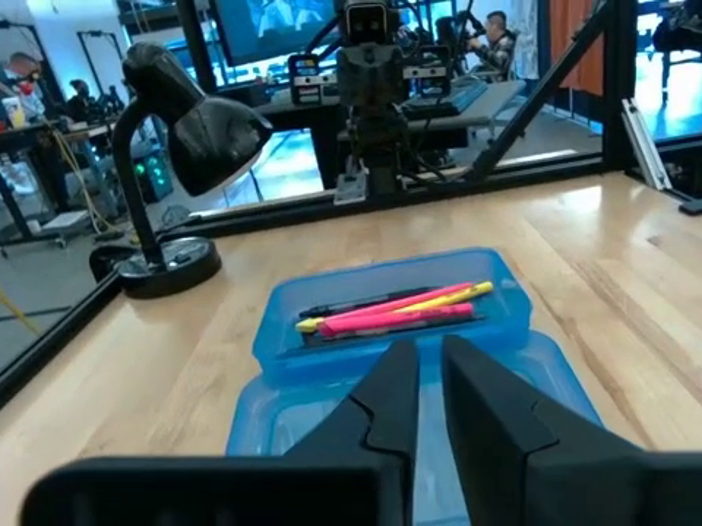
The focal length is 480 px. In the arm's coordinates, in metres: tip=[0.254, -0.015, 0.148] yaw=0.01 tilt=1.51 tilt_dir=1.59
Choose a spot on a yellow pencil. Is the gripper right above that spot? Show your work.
Yellow pencil: at (461, 295)
Spot straight below the gripper: below the picture
Offset right in the picture ≈ 0.041 m
Offset up in the picture ≈ 0.286 m
Picture right, in the arm's axes = (cos(yaw), sin(yaw)) = (cos(0.01), sin(0.01)) = (1.000, 0.010)
Picture up, in the arm's axes = (-sin(yaw), cos(yaw)) = (-0.010, 1.000)
Move = offset right · picture right + offset up · picture up = 0.041 · (1.000, 0.010) + 0.286 · (-0.010, 1.000) = (0.038, 0.286) m
New position = tip + move = (0.254, -0.015) + (0.038, 0.286) = (0.292, 0.271) m
Distance to move = √(0.038² + 0.286²) = 0.289 m
Lined up (within 0.02 m)? 0.289 ≥ 0.02, so no
